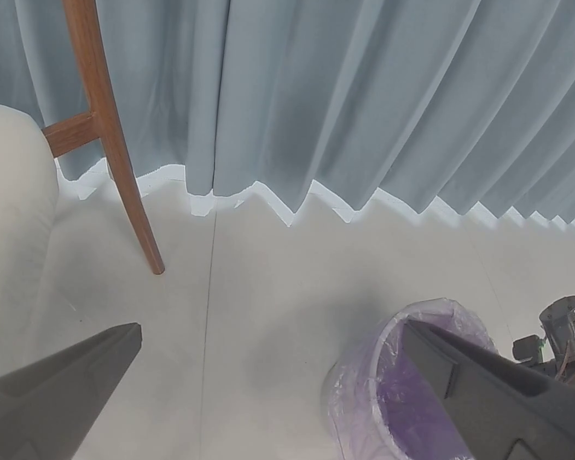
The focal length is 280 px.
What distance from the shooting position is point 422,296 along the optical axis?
2.316 feet

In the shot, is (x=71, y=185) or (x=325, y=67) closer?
(x=325, y=67)

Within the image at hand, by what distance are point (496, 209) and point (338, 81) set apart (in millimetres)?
809

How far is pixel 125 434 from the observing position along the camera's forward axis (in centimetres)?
38.3

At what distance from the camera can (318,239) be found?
71.9cm

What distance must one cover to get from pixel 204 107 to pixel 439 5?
18.13 inches

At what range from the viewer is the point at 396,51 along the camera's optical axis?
18.13 inches

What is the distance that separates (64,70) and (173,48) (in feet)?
0.737

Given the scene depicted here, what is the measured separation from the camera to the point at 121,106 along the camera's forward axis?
1.520 feet

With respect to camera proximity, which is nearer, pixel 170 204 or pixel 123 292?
pixel 123 292

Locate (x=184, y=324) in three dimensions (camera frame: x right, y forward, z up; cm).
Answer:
(-19.5, 51.9, -18.6)

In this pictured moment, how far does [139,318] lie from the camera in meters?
0.502

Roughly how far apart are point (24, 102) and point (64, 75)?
183mm

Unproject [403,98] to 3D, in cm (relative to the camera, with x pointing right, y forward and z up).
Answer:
(24.0, 51.4, 25.8)

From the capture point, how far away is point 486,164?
698 millimetres

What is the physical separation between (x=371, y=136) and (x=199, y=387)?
619 mm

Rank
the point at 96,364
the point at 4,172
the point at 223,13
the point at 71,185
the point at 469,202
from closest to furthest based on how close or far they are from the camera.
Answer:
the point at 96,364 → the point at 4,172 → the point at 223,13 → the point at 71,185 → the point at 469,202

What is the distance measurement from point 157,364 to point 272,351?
0.213 metres

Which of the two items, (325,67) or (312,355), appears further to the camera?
(312,355)

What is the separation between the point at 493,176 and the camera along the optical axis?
2.308ft

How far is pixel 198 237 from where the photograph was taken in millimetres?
633

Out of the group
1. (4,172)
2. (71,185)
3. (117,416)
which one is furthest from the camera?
(71,185)

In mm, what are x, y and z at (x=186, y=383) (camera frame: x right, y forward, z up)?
(-173, 462, -279)
